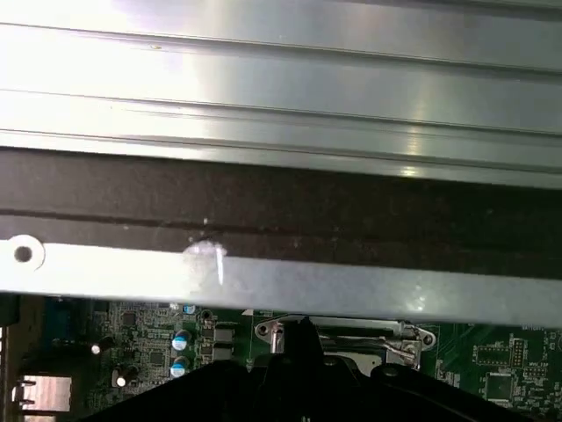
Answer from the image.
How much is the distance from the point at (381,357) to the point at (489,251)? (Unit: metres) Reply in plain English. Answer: About 0.16 meters apart.
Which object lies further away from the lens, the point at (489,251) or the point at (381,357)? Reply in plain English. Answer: I think the point at (381,357).
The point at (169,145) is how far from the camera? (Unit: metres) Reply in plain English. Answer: It's roughly 0.21 meters from the lens.
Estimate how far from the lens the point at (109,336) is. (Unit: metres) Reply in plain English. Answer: Somewhere near 0.19 meters.
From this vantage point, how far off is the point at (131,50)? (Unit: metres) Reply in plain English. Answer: About 0.20 meters from the camera.
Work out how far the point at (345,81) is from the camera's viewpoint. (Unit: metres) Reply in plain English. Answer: Its depth is about 0.21 meters.
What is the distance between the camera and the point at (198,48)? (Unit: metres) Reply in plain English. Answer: It's about 0.21 meters away.
